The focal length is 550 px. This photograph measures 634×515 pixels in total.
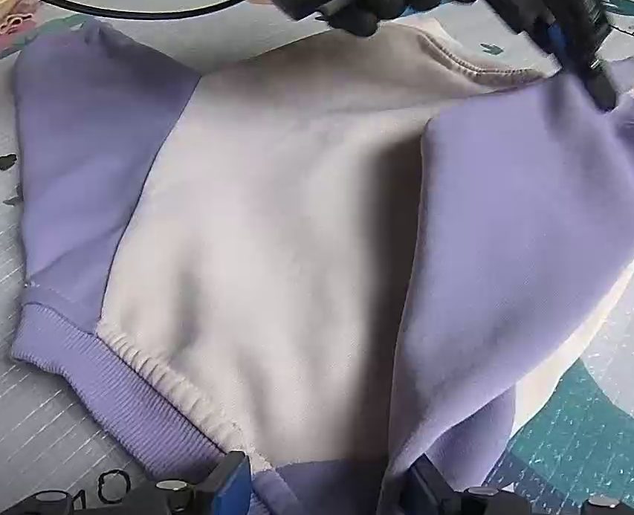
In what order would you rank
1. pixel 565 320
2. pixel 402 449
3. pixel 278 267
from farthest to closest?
1. pixel 278 267
2. pixel 565 320
3. pixel 402 449

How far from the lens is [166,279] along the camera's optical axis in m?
0.23

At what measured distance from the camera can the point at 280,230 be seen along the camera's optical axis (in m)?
0.25

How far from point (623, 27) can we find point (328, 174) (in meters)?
0.56

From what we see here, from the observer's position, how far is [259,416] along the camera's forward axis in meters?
0.18

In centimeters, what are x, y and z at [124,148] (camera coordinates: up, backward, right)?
(6.9, -31.7, -11.6)

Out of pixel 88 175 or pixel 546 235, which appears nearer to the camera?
pixel 546 235

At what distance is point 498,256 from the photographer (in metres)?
0.19

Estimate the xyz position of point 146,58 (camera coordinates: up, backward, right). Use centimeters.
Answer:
(16.3, -40.9, -13.5)

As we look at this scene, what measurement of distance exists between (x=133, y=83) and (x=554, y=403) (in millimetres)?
352

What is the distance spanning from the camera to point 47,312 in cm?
20.9

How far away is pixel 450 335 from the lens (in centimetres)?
16.7

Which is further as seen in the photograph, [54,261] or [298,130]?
[298,130]

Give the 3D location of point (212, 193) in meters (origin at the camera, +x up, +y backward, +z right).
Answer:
(0.033, -0.276, -0.053)

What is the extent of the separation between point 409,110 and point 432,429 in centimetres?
24.3

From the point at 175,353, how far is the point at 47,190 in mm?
152

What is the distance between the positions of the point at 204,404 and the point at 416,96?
0.864 ft

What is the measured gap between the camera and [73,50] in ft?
1.45

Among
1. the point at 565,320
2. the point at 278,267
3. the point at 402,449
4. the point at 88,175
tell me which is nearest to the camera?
the point at 402,449

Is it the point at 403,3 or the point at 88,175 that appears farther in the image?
the point at 88,175

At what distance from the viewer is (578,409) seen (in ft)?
0.62

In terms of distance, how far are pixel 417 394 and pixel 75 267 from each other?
0.543 ft

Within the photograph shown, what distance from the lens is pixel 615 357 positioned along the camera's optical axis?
0.21m
